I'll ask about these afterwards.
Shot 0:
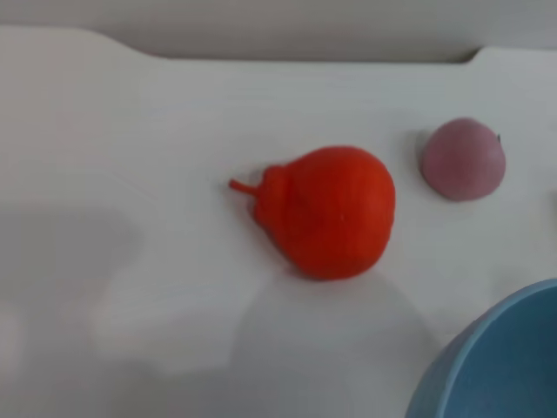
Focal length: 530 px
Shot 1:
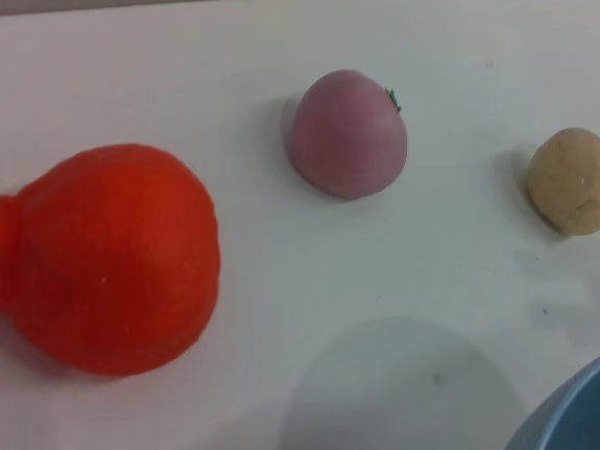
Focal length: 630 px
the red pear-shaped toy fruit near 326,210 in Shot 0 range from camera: 30 centimeters.
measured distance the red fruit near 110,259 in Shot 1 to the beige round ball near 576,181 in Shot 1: 28 centimeters.
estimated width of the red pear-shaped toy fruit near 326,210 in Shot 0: 8 centimeters.
